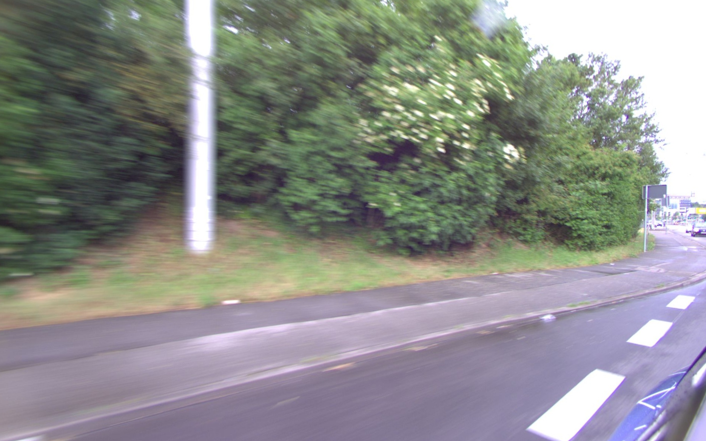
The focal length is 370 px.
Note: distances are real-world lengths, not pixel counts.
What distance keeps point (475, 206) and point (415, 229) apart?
1.81m

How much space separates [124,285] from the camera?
17.8 feet

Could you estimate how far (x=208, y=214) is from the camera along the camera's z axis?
23.3 ft

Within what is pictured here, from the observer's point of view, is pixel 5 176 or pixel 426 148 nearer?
pixel 5 176

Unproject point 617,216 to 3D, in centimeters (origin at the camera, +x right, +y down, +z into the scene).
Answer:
(968, -13, 1380)

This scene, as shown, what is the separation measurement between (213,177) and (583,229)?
11909mm

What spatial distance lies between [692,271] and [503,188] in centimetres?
546

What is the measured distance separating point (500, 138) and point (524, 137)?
688 millimetres

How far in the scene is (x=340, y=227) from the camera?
9281mm

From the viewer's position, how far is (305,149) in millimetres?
7765

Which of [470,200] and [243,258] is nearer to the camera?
[243,258]

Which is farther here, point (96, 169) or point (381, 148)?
point (381, 148)

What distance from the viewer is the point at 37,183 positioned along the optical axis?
4.80 metres

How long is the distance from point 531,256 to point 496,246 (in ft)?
3.52

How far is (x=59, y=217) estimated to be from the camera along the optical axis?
5346 millimetres

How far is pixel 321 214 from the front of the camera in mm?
7919

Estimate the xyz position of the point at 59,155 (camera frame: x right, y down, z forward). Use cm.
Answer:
(-394, -84, 499)

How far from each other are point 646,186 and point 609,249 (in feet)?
16.7

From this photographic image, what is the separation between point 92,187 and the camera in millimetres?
5718

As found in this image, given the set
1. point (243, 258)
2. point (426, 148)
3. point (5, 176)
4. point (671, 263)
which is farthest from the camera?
point (671, 263)

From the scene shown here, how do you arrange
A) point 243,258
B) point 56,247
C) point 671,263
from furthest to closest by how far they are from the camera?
point 671,263
point 243,258
point 56,247

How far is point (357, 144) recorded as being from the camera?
776 centimetres

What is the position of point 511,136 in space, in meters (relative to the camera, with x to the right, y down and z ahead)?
(4.50, -2.30, 10.68)
